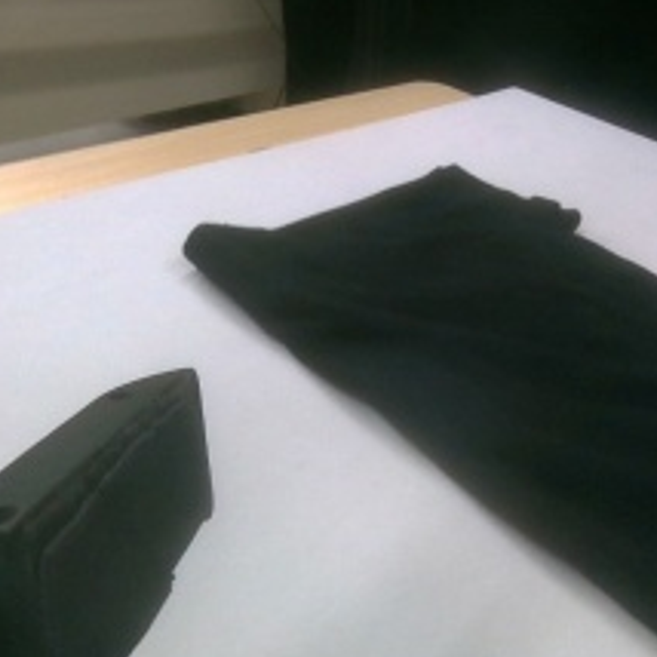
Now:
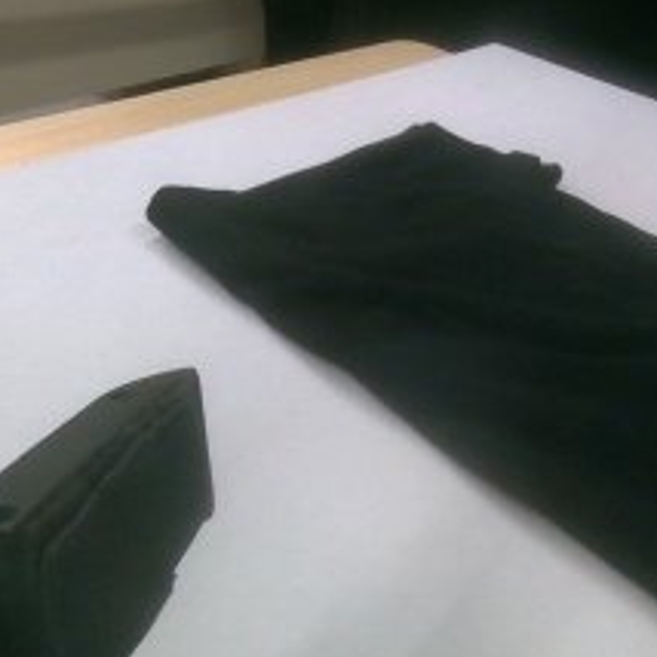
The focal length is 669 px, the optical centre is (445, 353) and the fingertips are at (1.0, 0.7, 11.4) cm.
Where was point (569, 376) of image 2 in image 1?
[585, 416]
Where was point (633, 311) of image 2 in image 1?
[649, 356]
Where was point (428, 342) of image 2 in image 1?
[452, 382]
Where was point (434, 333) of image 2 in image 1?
[458, 373]
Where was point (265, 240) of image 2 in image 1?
[296, 278]
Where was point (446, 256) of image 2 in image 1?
[470, 298]
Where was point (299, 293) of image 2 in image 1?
[328, 331]
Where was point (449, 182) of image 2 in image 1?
[472, 225]
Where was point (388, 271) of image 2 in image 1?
[414, 312]
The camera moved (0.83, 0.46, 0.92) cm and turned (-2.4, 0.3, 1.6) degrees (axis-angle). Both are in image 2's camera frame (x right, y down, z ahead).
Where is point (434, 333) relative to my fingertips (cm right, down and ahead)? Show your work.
Same point in image 1: (458, 373)
Lens distortion: small
Corrected for the turn = (458, 373) rotated by (2.4, -0.3, -1.6) degrees = (455, 345)
Parallax in x = 455 - 434 = 21 px
Pixels from centre = 455 - 445 = 10 px
Depth = (focal length · move right - pixels from centre · move ahead) / parallax = (669 · 0.83 - 10 · 0.92) / 21 = (555.27 - 9.2) / 21 = 546.07 / 21 = 26.0 cm
Right of the camera = (x - centre x) · depth / focal length = (434 - 445) · 26.0 / 669 = -0.4 cm
Down from the camera = (y - centre y) · depth / focal length = (333 - 353) · 26.0 / 669 = -0.8 cm
Offset = (right, down, depth) - fingertips = (-0.4, -0.8, 26.0) - (1.0, 0.7, 11.4) = (-1.4, -1.5, 14.6) cm
Between the fingers? no
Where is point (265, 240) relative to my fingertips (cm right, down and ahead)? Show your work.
Same point in image 1: (296, 278)
Lens distortion: small
Corrected for the turn = (296, 278) rotated by (2.4, -0.3, -1.6) degrees = (289, 254)
Parallax in x = 289 - 265 = 24 px
Pixels from centre = 289 - 445 = -156 px
Depth = (focal length · move right - pixels from centre · move ahead) / parallax = (669 · 0.83 - (-156) · 0.92) / 24 = (555.27 - (-143.52)) / 24 = 698.79 / 24 = 29.1 cm
Right of the camera = (x - centre x) · depth / focal length = (265 - 445) · 29.1 / 669 = -7.8 cm
Down from the camera = (y - centre y) · depth / focal length = (240 - 353) · 29.1 / 669 = -4.9 cm
Offset = (right, down, depth) - fingertips = (-7.8, -4.9, 29.1) - (1.0, 0.7, 11.4) = (-8.8, -5.6, 17.7) cm
Between the fingers? no
